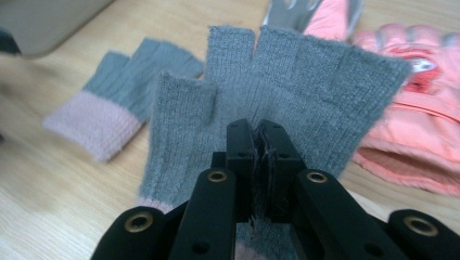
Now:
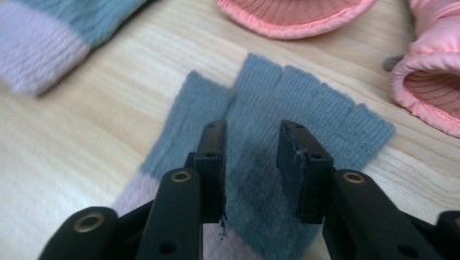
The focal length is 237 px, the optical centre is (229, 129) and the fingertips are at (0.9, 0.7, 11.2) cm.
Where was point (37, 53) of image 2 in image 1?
[109, 132]
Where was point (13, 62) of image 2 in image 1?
[95, 140]
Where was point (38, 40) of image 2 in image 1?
[109, 123]
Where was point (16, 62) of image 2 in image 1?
[97, 140]
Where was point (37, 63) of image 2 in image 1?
[110, 139]
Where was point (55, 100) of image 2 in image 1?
[118, 164]
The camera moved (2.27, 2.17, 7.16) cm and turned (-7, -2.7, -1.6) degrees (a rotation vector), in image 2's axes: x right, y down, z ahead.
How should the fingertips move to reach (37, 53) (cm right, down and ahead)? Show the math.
Same point in image 1: (109, 132)
Lens distortion: small
With the camera's turn undone = (109, 132) rotated by (7, 2.7, 1.6) degrees = (122, 100)
Disparity in x = 122 - 37 = 85 px
Pixels from centre = 122 - 229 = -107 px
Depth = (focal length × move right - pixels from centre × move ahead) / disparity = (237 × 2.27 - (-107) × 7.16) / 85 = (537.99 - (-766.12)) / 85 = 1304.11 / 85 = 15.3 cm
Right of the camera ≈ -12.6 cm
Down from the camera ≈ -5.0 cm
Offset = (right, down, depth) - fingertips = (-12.6, -5.0, 15.3) - (0.9, 0.7, 11.2) = (-13.5, -5.7, 4.1) cm
Is that point where the fingertips would close? no
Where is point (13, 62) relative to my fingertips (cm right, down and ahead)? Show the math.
Same point in image 1: (95, 140)
Lens distortion: small
With the camera's turn undone = (95, 140) rotated by (7, 2.7, 1.6) degrees = (109, 108)
Disparity in x = 109 - 13 = 96 px
Pixels from centre = 109 - 229 = -120 px
Depth = (focal length × move right - pixels from centre × move ahead) / disparity = (237 × 2.27 - (-120) × 7.16) / 96 = (537.99 - (-859.2)) / 96 = 1397.19 / 96 = 14.6 cm
Right of the camera ≈ -13.5 cm
Down from the camera ≈ -4.2 cm
Offset = (right, down, depth) - fingertips = (-13.5, -4.2, 14.6) - (0.9, 0.7, 11.2) = (-14.4, -4.9, 3.4) cm
Is that point where the fingertips would close? no
